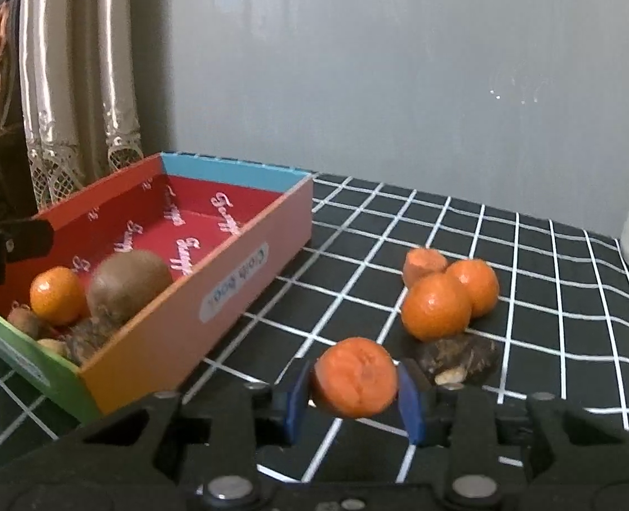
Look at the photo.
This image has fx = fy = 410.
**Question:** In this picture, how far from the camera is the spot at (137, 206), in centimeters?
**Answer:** ~37 cm

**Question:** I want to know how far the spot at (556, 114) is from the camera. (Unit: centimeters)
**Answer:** ~38 cm

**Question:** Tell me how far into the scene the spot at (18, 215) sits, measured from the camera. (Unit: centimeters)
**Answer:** ~67 cm

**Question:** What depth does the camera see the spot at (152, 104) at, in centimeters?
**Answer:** ~65 cm

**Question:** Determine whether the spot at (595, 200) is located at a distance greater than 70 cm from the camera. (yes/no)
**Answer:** no

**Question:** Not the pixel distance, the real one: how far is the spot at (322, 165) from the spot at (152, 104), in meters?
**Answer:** ~0.34 m

